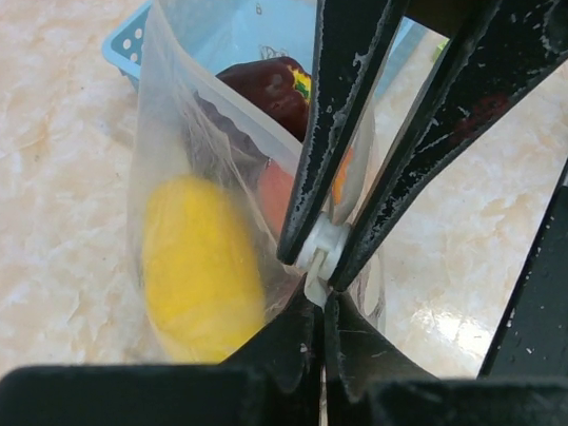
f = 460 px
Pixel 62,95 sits 48.3 centimeters from the camera.
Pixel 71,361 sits 36.6 centimeters from the camera.
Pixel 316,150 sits 9.7 centimeters from the camera.
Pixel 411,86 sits 46.5 centimeters from the camera.
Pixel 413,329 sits 36.1 centimeters from the camera.
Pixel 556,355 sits 34.0 centimeters from the camera.
